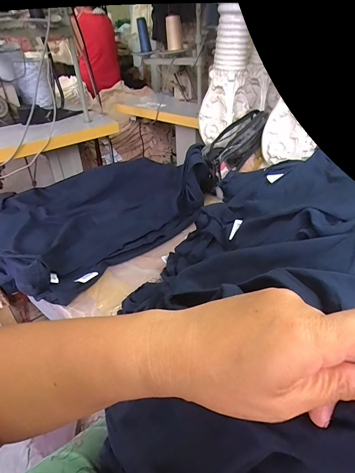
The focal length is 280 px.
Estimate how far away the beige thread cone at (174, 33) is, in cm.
97.4
